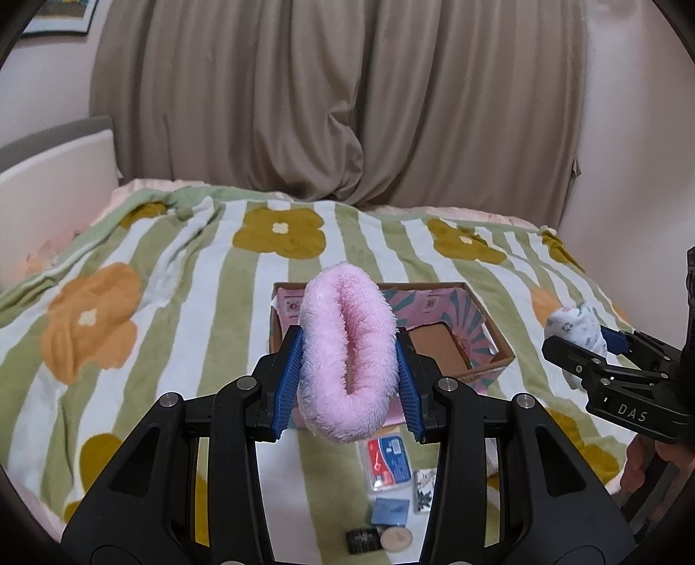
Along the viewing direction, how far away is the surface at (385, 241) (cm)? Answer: 75.7 centimeters.
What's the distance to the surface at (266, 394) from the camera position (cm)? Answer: 6.9 centimeters.
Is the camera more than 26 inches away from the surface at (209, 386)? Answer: No.
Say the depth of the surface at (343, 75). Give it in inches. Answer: 27.5 inches.
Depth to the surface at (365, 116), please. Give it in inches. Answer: 32.6 inches.
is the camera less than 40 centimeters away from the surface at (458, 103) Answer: No.
